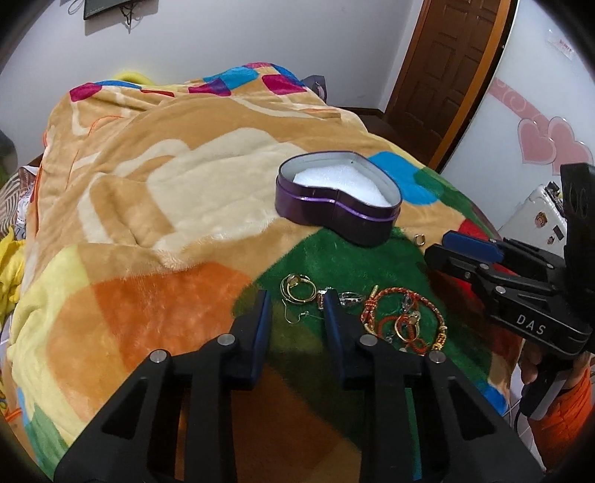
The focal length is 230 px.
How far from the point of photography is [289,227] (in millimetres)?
175

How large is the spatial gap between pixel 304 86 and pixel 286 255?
0.645m

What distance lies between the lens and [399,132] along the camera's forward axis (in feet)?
5.898

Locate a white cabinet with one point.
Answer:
(536, 212)

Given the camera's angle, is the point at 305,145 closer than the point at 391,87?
Yes

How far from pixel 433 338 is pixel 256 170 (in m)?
0.213

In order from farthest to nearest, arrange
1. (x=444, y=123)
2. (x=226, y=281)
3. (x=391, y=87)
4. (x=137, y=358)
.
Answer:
1. (x=391, y=87)
2. (x=444, y=123)
3. (x=226, y=281)
4. (x=137, y=358)

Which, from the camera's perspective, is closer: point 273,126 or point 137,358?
point 137,358

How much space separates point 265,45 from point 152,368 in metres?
1.551

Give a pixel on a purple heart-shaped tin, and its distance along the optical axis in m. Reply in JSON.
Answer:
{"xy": [337, 203], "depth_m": 0.160}

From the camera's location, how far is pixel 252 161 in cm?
22.9

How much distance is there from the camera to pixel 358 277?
155mm

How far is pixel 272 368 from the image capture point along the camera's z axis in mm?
100

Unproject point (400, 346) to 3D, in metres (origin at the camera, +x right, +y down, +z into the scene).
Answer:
(0.063, 0.065, 0.119)

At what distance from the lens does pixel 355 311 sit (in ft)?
0.447

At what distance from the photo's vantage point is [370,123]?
1791 millimetres

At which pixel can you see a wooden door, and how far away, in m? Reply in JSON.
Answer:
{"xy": [446, 74], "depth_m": 1.127}

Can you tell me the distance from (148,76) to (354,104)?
5.428 feet

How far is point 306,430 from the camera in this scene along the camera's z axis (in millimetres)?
79

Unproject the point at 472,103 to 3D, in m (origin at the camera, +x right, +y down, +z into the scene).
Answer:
(0.811, -0.633, 0.681)

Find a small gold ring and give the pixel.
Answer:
(420, 240)
